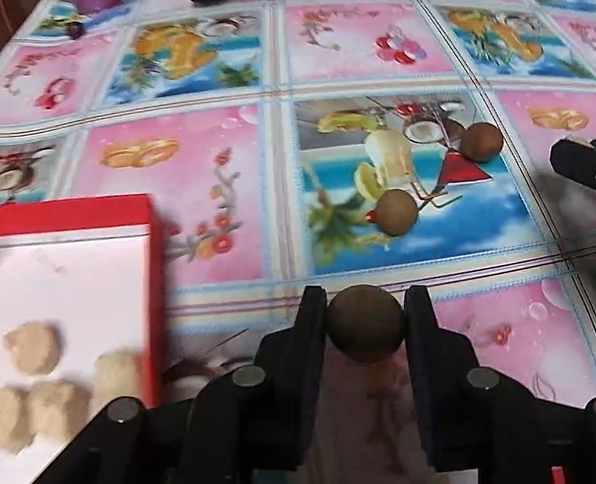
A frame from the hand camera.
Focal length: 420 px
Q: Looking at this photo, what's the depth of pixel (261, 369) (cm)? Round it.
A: 8 cm
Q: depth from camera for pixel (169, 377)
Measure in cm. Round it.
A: 17 cm
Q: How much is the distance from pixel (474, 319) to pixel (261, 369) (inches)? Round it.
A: 5 in
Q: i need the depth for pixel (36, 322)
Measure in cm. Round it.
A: 16 cm
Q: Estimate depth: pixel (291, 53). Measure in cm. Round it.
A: 30 cm
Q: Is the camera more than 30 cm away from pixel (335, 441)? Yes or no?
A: no
